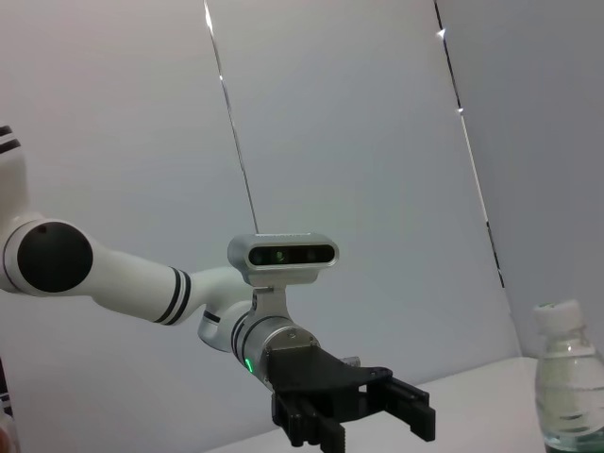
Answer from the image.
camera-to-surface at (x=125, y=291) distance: 543 mm
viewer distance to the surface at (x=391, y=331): 954 mm
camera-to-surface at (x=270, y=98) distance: 949 mm
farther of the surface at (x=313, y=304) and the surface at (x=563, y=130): the surface at (x=313, y=304)
